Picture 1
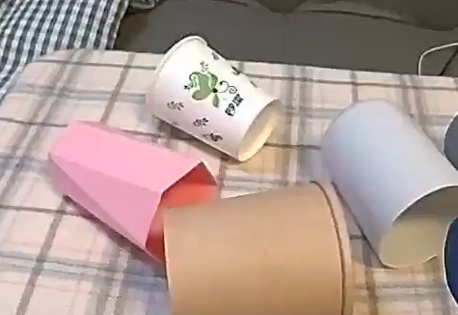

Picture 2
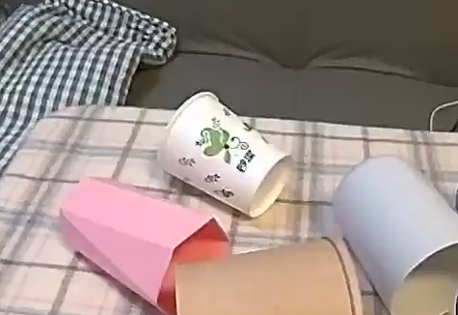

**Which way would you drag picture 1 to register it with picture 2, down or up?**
Down.

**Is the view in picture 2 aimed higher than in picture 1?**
Yes.

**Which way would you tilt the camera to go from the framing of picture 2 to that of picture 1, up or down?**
Down.

